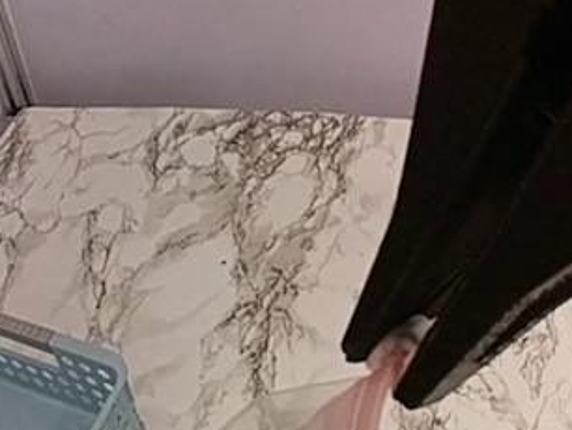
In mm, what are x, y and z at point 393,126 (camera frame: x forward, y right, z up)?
(676, 116, 97)

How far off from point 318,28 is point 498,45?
607mm

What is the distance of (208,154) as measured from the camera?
0.656m

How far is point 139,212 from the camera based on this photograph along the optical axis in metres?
0.599

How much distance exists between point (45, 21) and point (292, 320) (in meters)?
0.491

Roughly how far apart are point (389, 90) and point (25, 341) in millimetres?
480

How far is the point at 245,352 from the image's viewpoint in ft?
1.564

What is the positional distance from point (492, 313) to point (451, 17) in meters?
0.046

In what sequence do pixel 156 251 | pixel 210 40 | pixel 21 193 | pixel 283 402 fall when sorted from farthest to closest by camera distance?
pixel 210 40 → pixel 21 193 → pixel 156 251 → pixel 283 402

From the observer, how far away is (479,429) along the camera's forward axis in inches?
16.38

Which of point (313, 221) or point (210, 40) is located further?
point (210, 40)

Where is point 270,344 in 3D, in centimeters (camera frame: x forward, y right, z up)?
(48.1, -1.2, -10.0)

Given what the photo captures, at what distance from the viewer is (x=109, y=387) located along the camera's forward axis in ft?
1.306

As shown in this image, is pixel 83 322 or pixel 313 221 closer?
pixel 83 322

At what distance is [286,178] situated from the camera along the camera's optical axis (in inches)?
24.41

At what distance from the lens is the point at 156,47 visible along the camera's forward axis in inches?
28.29

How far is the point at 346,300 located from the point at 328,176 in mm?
154

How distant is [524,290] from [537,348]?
1.365 ft

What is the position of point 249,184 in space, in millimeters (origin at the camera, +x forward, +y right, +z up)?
(617, -35, 30)

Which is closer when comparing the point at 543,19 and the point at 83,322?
the point at 543,19

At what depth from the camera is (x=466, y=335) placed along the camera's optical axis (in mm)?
97

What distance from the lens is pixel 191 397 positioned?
45.1cm

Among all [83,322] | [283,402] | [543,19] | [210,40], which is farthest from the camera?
[210,40]
